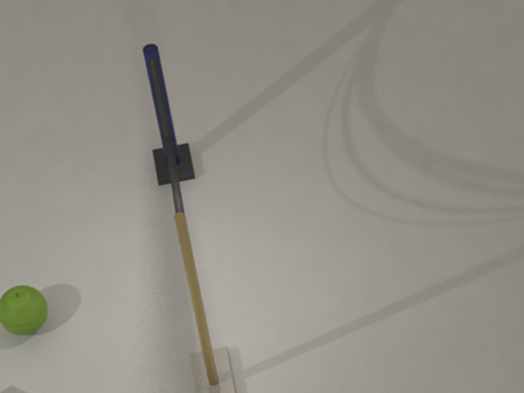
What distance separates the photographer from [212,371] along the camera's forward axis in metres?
2.25

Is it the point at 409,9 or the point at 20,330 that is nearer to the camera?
the point at 20,330

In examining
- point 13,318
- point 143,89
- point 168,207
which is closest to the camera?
point 13,318

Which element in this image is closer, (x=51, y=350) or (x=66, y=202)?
(x=51, y=350)

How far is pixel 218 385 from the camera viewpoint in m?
2.28

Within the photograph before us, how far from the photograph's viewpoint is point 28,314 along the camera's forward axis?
7.671ft

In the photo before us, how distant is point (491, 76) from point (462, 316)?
0.48 meters

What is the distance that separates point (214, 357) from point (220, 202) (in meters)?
0.30

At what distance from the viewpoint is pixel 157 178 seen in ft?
8.32

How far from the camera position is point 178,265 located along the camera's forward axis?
96.14 inches

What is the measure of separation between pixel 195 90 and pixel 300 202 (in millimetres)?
305

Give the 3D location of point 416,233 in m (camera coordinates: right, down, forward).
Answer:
(0.234, 0.056, 2.440)

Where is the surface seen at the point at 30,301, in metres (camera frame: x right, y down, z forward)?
(-0.336, 0.153, 2.344)

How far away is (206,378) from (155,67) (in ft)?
1.51

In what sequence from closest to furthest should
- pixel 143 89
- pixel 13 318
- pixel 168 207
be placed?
1. pixel 13 318
2. pixel 168 207
3. pixel 143 89

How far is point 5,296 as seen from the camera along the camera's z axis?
2354mm

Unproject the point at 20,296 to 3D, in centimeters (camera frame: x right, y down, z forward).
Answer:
(-35.2, 14.6, 234.5)

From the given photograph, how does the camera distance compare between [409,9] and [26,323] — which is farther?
[409,9]

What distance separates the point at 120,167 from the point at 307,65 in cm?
36.3

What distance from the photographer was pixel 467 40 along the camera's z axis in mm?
2688

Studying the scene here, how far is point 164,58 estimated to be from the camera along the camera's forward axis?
2724 millimetres

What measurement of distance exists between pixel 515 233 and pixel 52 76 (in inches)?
32.78

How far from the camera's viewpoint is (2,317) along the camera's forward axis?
2347 mm
